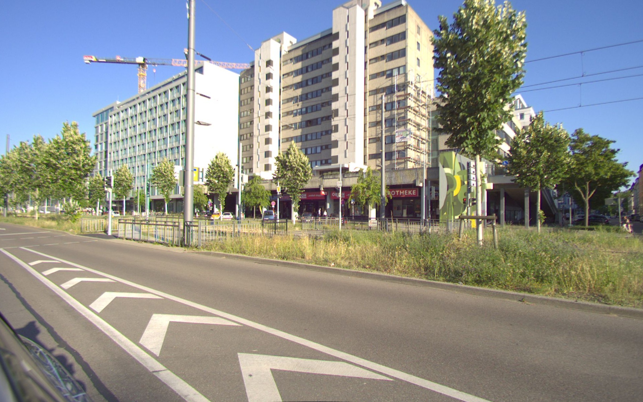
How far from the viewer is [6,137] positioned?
4004 cm

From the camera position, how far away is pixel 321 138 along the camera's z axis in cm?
6536

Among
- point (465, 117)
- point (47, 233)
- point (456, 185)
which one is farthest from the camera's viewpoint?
point (456, 185)

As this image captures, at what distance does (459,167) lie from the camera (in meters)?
36.9

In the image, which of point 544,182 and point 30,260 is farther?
point 544,182

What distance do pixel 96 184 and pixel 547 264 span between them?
59305 mm

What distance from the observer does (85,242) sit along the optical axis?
15.4 m

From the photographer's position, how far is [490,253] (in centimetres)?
671

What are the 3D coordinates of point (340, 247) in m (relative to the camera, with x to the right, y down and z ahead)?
(0.71, 1.37, 9.89)

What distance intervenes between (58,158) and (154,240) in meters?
13.5

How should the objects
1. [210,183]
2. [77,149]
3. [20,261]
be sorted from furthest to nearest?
[210,183] → [77,149] → [20,261]

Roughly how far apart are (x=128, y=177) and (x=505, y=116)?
1901 inches

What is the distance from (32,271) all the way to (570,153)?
21.9 metres

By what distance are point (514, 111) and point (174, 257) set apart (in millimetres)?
9912

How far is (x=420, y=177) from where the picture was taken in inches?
1544

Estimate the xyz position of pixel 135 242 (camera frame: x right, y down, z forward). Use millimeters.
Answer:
(-7873, 1818, 14558)

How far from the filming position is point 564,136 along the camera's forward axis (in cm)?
1659

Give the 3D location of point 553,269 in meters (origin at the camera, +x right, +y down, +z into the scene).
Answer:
(4.25, 1.21, 5.99)

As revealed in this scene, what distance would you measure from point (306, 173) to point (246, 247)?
702 inches

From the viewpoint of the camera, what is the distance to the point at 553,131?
16611 mm

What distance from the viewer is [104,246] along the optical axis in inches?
533

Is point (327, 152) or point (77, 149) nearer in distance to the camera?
point (77, 149)

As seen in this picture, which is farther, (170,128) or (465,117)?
(170,128)
